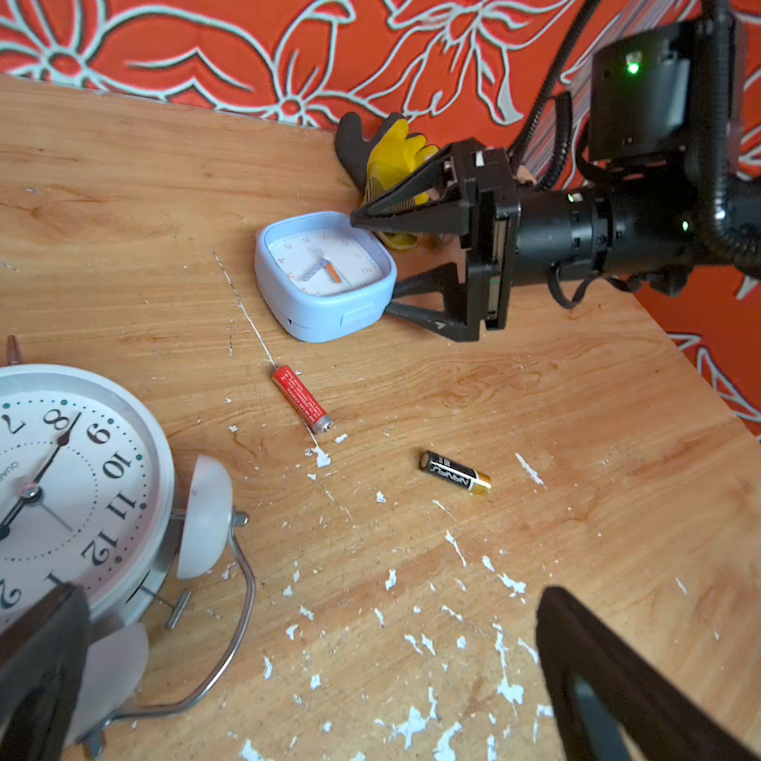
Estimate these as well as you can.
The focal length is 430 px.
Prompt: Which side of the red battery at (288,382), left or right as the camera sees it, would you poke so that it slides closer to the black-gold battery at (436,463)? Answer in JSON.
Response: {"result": "left"}

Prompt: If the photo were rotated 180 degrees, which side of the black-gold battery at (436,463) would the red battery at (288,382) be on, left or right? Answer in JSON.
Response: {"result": "right"}

